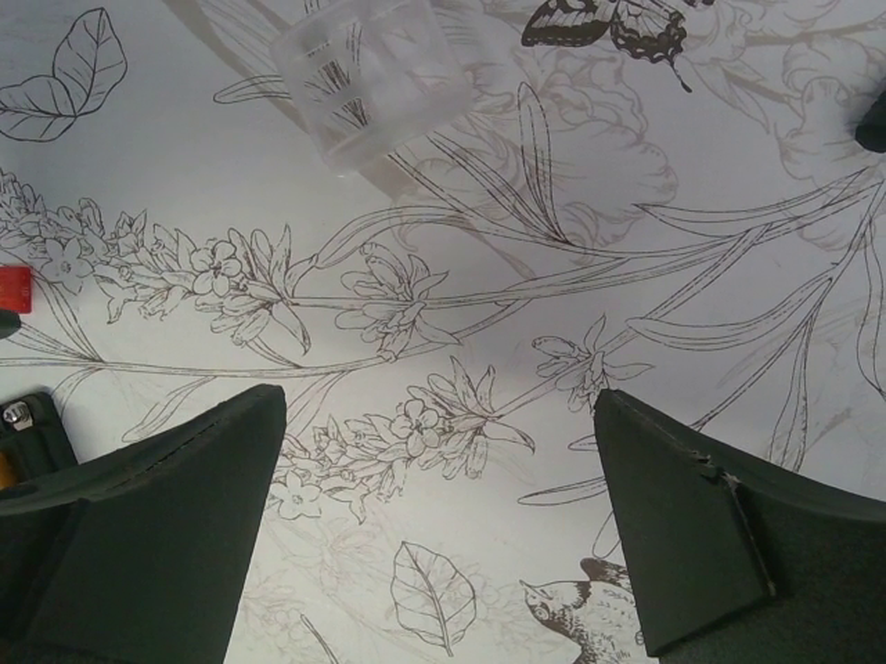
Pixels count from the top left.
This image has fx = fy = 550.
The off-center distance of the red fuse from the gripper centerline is 0.167 meters left.
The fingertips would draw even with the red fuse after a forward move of 0.073 meters.
